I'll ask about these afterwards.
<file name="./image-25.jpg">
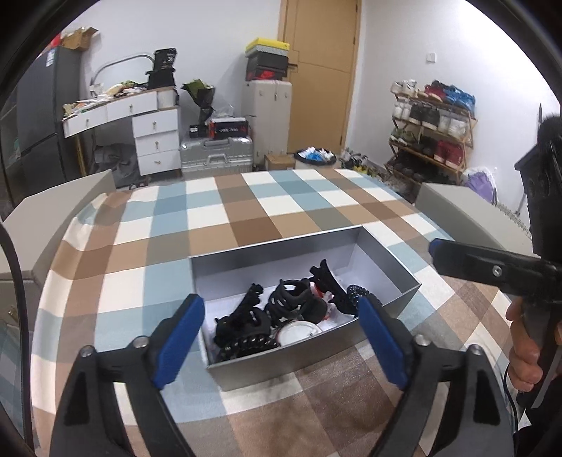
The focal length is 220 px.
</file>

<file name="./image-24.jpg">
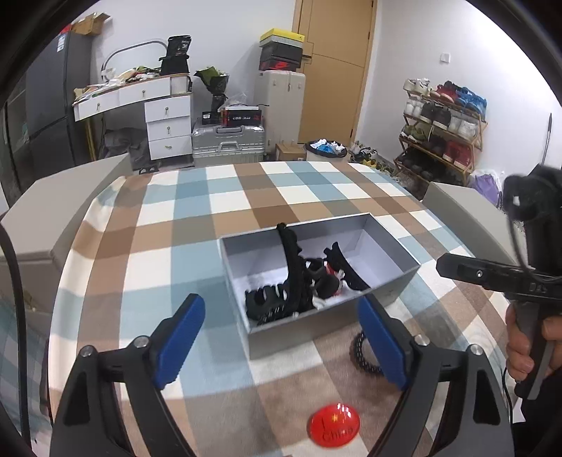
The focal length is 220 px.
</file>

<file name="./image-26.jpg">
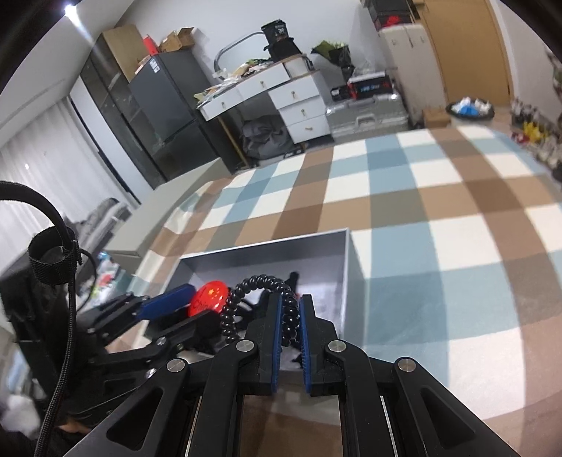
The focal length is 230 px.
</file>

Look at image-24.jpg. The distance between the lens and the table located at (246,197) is thirty-eight centimetres.
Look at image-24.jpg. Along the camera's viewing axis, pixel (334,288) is twenty-one centimetres out.
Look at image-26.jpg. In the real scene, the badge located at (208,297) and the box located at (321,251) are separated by ten centimetres, point to point.
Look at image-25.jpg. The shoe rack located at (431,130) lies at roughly one hundred six centimetres from the camera.
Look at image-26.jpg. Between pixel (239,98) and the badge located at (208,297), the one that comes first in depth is the badge located at (208,297).
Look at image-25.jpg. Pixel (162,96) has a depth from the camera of one hundred eight centimetres.
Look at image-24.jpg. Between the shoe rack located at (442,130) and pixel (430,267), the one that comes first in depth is pixel (430,267).
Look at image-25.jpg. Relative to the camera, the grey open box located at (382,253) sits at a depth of twenty-one centimetres.
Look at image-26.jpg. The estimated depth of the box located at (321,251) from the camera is seventeen centimetres.
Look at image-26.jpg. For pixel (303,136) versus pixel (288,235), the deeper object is pixel (303,136).
